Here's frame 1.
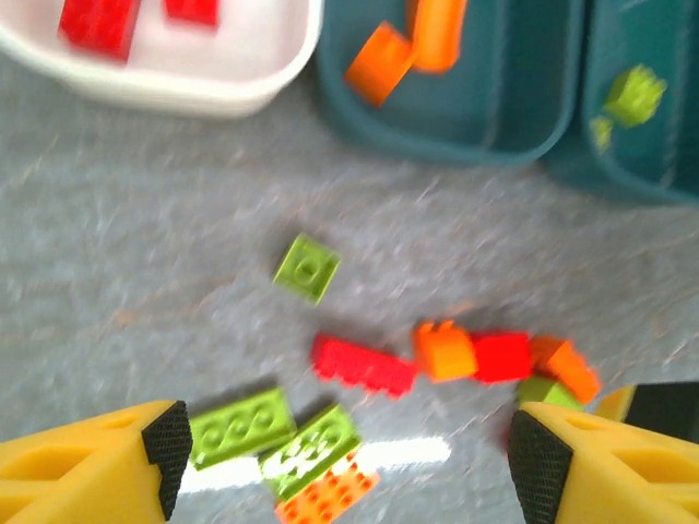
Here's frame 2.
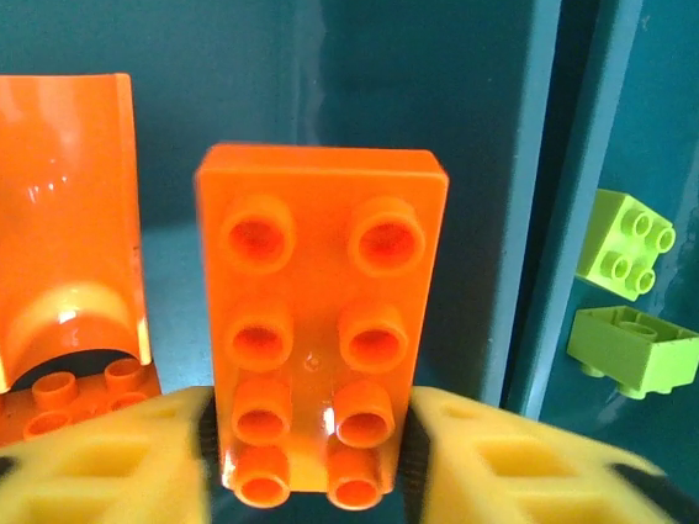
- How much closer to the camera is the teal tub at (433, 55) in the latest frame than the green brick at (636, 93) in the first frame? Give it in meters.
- 0.242 m
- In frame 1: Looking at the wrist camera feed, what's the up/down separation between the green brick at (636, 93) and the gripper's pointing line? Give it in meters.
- 0.046 m up
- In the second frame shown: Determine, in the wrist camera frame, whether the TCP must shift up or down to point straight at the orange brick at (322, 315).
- up
